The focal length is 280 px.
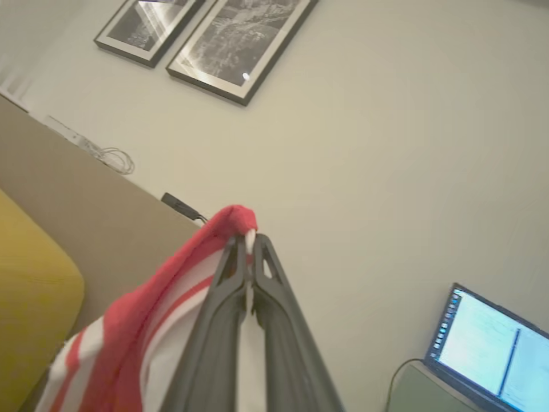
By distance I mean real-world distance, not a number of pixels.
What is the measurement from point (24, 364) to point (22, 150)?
2.889 ft

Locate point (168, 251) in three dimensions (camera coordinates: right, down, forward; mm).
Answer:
(-270, 116, 692)

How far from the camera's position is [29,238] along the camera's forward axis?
1.864 ft

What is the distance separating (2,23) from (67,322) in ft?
6.416

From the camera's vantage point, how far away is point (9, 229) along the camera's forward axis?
0.552 m

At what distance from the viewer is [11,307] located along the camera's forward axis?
40.4 cm

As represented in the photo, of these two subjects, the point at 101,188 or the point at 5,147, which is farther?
the point at 5,147

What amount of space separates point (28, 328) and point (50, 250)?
0.216m

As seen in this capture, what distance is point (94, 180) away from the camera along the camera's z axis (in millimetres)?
823

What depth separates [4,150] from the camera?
960 mm

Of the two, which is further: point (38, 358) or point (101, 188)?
point (101, 188)

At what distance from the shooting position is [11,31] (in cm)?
132.3

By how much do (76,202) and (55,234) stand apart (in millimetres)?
112

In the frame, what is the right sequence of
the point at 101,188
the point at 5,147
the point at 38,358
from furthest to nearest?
the point at 5,147
the point at 101,188
the point at 38,358

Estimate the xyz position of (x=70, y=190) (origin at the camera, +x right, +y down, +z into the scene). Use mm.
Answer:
(-654, -50, 825)

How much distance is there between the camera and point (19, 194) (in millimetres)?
855

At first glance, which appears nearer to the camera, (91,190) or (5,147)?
(91,190)

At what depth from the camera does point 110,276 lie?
2.258ft

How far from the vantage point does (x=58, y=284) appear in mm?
502

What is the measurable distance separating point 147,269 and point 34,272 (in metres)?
0.246

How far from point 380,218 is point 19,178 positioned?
1.207 meters

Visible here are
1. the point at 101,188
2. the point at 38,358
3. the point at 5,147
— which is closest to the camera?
the point at 38,358

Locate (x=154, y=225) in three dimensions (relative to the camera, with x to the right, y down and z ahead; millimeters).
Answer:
(-326, 54, 730)
